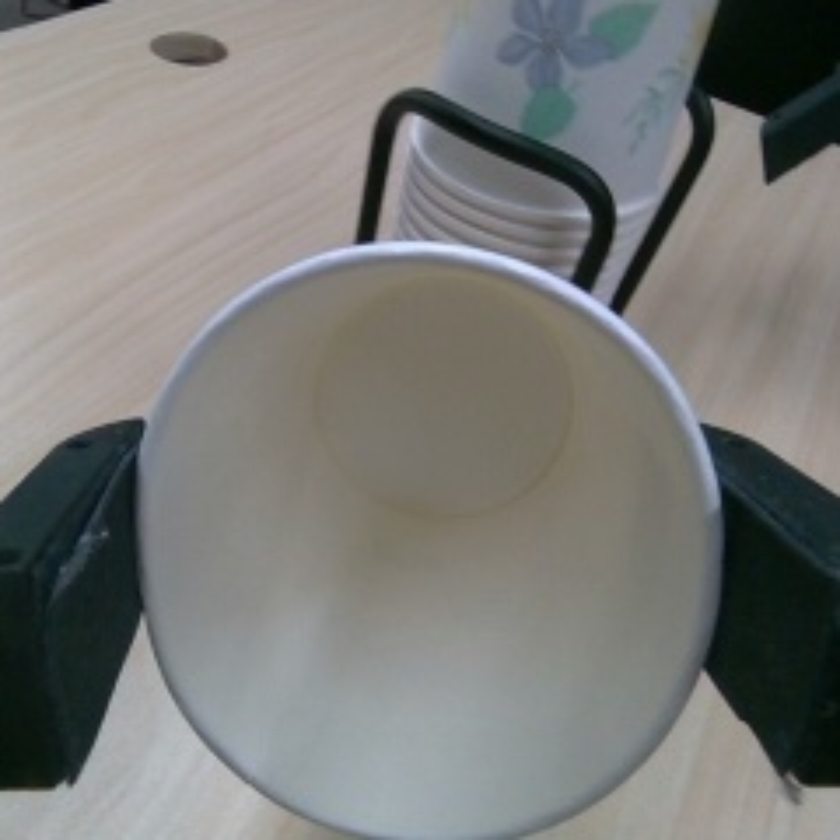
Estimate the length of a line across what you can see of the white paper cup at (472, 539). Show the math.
Real span: about 6.4 cm
Edge pixels: (141, 539), (719, 539)
Apparent span = 719 - 141 = 578 px
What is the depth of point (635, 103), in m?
0.18
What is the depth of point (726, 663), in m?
0.08
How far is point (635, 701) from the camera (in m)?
0.08
